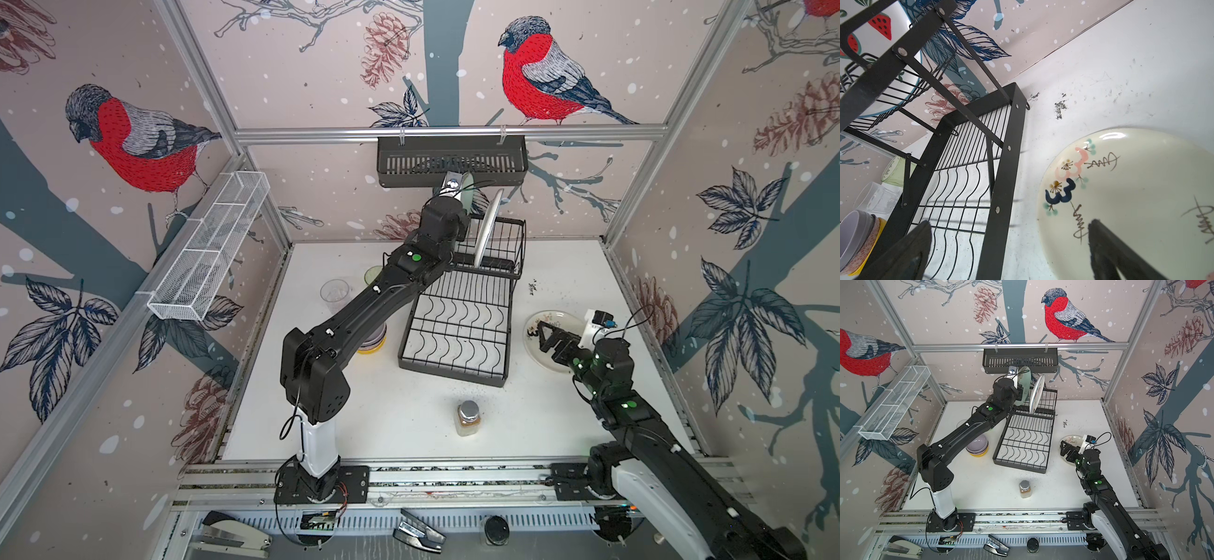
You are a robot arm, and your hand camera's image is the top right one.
Input: Do you know how far the fingertips are from the white plate @ (x=1151, y=189)?
Output: 17.7 cm
